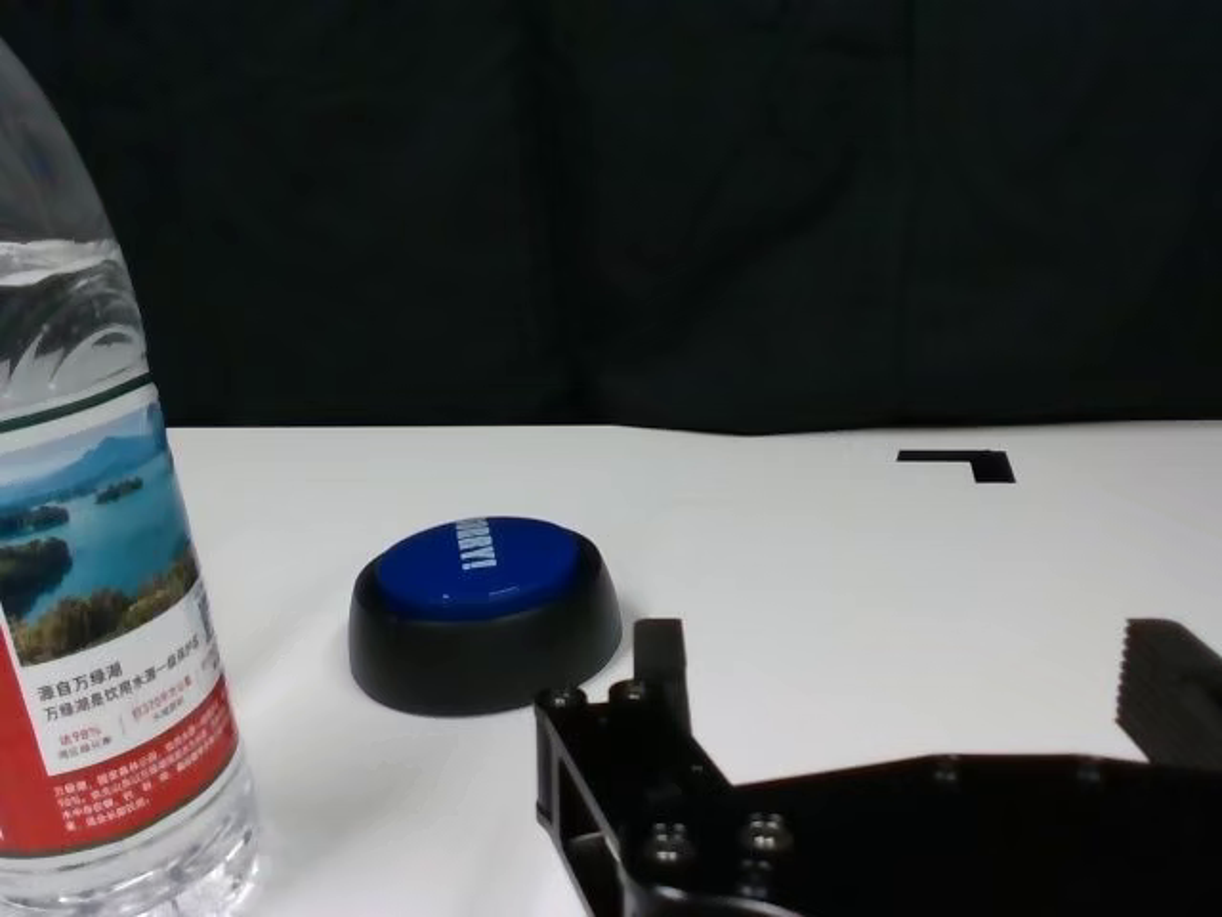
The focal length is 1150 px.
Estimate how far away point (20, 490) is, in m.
0.212
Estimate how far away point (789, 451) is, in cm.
54.6
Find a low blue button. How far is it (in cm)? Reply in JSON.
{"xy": [489, 568], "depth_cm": 35.1}
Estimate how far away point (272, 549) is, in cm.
47.9
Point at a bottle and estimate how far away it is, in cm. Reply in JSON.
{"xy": [125, 782], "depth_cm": 23.9}
